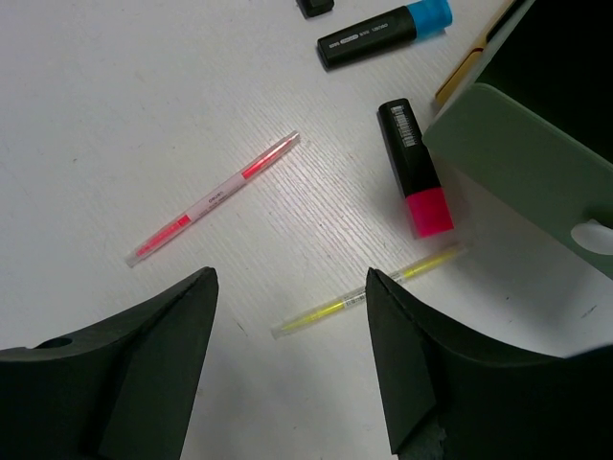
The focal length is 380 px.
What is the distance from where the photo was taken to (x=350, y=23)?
29.7 centimetres

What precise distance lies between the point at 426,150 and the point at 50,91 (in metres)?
0.284

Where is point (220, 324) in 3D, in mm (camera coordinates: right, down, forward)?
(-61, 63, 267)

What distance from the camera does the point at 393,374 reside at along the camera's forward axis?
4.22 inches

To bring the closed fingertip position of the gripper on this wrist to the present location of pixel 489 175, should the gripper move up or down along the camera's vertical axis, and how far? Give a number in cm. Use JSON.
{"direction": "up", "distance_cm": 4.7}

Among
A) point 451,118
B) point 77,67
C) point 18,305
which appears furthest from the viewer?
point 77,67

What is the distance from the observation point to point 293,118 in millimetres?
286

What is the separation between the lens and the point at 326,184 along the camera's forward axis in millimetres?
282

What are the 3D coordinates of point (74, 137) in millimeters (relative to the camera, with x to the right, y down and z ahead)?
(-172, -73, 275)

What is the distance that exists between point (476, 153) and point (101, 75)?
271 mm

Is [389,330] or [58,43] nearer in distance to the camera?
[389,330]

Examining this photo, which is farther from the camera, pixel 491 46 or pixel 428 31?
pixel 428 31

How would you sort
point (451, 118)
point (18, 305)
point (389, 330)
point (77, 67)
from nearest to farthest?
point (389, 330) → point (451, 118) → point (18, 305) → point (77, 67)

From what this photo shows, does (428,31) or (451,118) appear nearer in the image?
(451,118)

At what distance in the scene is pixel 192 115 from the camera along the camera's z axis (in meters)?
0.282

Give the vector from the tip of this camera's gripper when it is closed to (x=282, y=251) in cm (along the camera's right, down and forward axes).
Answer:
(-1.2, -0.5, 12.5)

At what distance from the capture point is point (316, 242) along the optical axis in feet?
0.908

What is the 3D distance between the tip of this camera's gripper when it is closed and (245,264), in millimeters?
129

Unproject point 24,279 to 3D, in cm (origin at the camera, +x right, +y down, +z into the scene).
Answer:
(-20.0, 3.1, 26.3)

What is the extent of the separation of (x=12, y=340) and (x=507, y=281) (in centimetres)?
35.9

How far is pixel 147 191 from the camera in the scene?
0.899 ft

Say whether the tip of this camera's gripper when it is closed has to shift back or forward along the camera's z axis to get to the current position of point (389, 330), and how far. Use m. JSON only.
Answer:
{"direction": "back", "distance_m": 0.037}

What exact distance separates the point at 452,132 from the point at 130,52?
9.76 inches

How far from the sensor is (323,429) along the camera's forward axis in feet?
0.863

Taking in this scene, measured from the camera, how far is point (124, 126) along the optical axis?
278 millimetres

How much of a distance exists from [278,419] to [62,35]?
32.7 centimetres

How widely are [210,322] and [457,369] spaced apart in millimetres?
102
